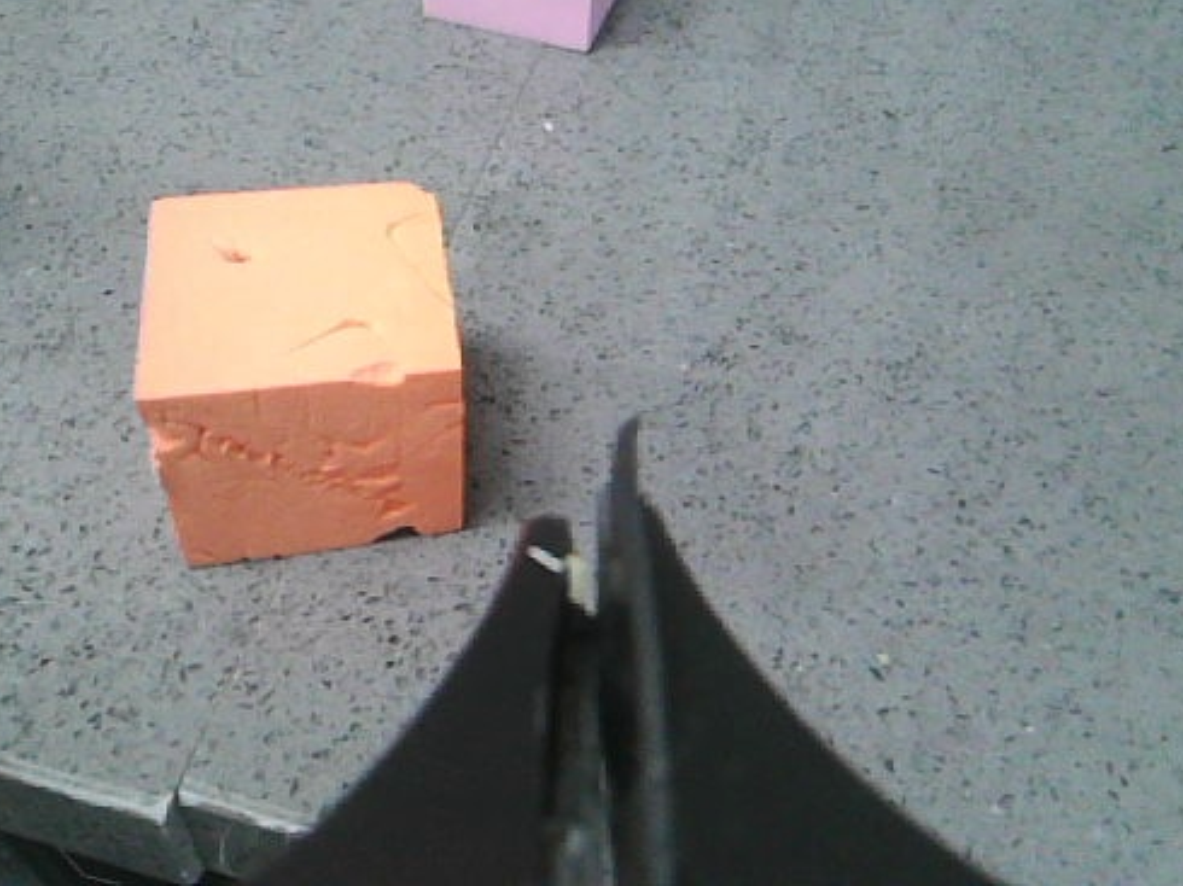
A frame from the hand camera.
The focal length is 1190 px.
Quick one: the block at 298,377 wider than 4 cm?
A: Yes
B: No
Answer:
A
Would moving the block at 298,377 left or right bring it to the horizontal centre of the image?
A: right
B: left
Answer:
A
